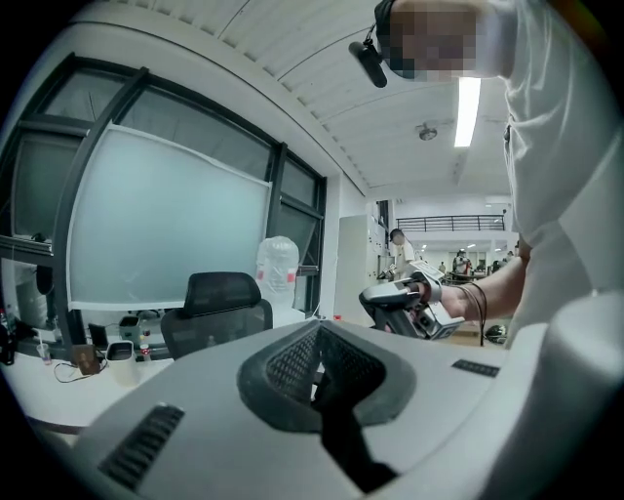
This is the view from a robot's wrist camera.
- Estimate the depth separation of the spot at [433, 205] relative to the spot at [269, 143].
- 4.71 m
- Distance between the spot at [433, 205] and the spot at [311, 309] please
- 7.95 m
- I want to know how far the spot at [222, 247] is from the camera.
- 1.16 m
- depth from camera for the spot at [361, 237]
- 1.83 m
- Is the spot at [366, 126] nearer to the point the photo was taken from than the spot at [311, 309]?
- Yep
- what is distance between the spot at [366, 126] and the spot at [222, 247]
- 2.12 m
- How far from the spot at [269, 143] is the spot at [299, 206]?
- 0.86 m
